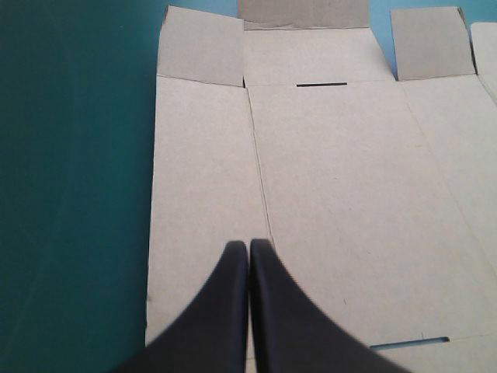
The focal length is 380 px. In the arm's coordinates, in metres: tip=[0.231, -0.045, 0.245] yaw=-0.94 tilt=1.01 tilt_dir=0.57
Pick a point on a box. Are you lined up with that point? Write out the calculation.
Box: at (334, 172)
Where the gripper would land, going straight down: (228, 368)
Error right in the picture ≈ 0.096 m
Error up in the picture ≈ 0.157 m
Picture right, in the arm's axes = (cos(yaw), sin(yaw)) = (cos(-0.94), sin(-0.94)) = (0.590, -0.808)
Picture up, in the arm's axes = (-sin(yaw), cos(yaw)) = (0.808, 0.590)
Move = error right · picture right + error up · picture up = 0.096 · (0.590, -0.808) + 0.157 · (0.808, 0.590) = (0.183, 0.015) m
Goal = tip + move = (0.231, -0.045) + (0.183, 0.015) = (0.414, -0.030) m
Length of the move = √(0.183² + 0.015²) = 0.184 m
Lined up (within 0.02 m)? 0.184 ≥ 0.02, so no
